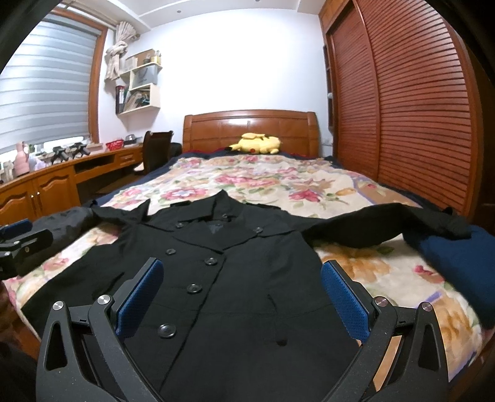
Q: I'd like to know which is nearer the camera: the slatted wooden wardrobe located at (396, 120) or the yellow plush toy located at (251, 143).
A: The closer one is the slatted wooden wardrobe.
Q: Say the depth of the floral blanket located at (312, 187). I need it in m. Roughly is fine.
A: 0.8 meters or so.
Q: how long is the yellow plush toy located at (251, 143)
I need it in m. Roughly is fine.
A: Around 0.4 meters long.
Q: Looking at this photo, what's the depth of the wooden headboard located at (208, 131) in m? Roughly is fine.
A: Around 2.0 meters.
